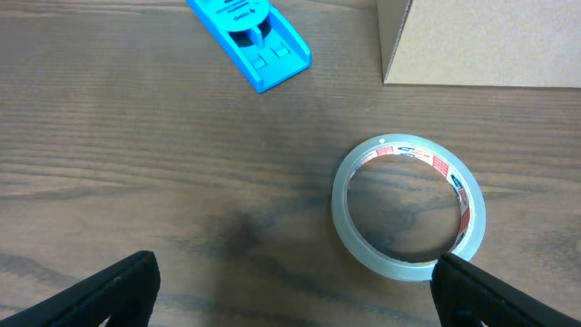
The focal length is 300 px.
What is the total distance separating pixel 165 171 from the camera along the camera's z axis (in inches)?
8.34

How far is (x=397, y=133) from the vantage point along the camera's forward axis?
0.666 feet

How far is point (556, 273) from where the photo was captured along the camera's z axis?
169 millimetres

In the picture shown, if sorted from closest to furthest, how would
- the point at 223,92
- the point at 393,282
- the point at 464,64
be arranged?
the point at 393,282 < the point at 464,64 < the point at 223,92

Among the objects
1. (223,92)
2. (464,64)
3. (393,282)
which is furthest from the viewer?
(223,92)

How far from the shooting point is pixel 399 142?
0.200 m

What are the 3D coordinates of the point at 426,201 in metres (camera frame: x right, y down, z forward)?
(0.087, 0.024, 0.192)

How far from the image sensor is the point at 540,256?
174mm

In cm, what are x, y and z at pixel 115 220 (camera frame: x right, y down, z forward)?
(-12.0, 3.8, 19.8)

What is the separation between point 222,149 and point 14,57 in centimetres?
23.1

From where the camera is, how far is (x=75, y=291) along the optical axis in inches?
2.63

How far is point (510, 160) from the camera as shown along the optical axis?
20.1cm

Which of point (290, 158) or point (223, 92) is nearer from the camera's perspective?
point (290, 158)

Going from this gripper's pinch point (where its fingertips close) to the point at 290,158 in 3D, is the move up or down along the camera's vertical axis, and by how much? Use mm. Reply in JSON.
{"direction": "up", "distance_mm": 38}

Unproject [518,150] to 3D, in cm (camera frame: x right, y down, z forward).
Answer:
(15.8, -1.0, 20.4)

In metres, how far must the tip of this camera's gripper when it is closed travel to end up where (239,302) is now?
0.095

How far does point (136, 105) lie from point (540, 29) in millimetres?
287

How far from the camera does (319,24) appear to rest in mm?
268

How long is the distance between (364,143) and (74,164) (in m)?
0.213

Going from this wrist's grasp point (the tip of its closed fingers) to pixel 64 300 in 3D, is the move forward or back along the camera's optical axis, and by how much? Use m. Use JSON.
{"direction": "back", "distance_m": 0.032}

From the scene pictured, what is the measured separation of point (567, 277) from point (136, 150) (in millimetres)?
291

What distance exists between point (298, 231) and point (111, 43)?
9.71 inches

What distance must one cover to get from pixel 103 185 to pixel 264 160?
0.385 feet

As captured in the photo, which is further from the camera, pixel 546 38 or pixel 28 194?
pixel 28 194

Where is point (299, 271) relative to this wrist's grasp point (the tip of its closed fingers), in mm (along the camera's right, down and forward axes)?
(5, 31, 83)

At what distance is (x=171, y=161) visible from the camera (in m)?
0.215

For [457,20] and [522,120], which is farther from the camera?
[522,120]
